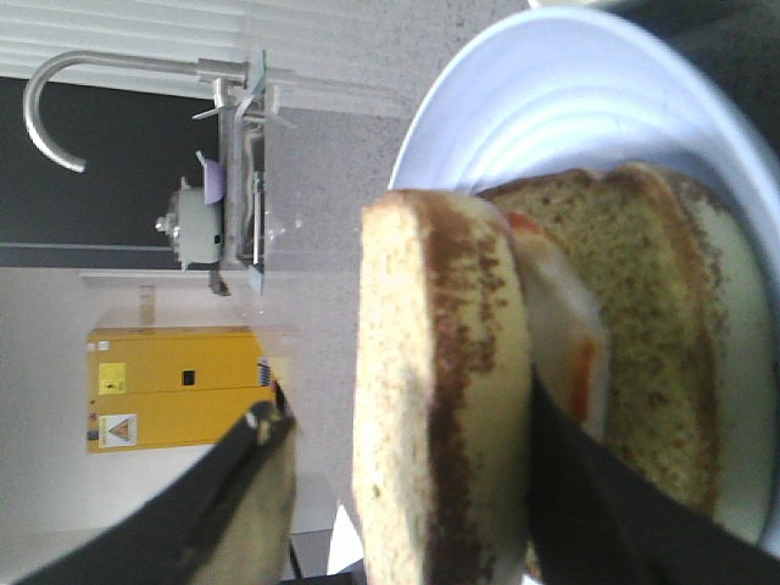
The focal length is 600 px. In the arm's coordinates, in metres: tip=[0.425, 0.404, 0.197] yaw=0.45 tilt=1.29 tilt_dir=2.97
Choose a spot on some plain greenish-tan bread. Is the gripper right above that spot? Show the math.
Plain greenish-tan bread: at (443, 393)
Going straight down, the gripper lands at: (401, 443)
Error right in the picture ≈ 0.022 m
Error up in the picture ≈ 0.008 m
Picture right, in the arm's axes = (cos(yaw), sin(yaw)) = (cos(0.45), sin(0.45)) = (0.900, 0.435)
Picture up, in the arm's axes = (-sin(yaw), cos(yaw)) = (-0.435, 0.900)
Move = error right × picture right + error up × picture up = 0.022 × (0.900, 0.435) + 0.008 × (-0.435, 0.900) = (0.016, 0.017) m
Goal = tip + move = (0.425, 0.404) + (0.016, 0.017) = (0.441, 0.421) m
Distance to move = √(0.016² + 0.017²) = 0.023 m
Lined up (within 0.02 m)? 0.023 ≥ 0.02, so no
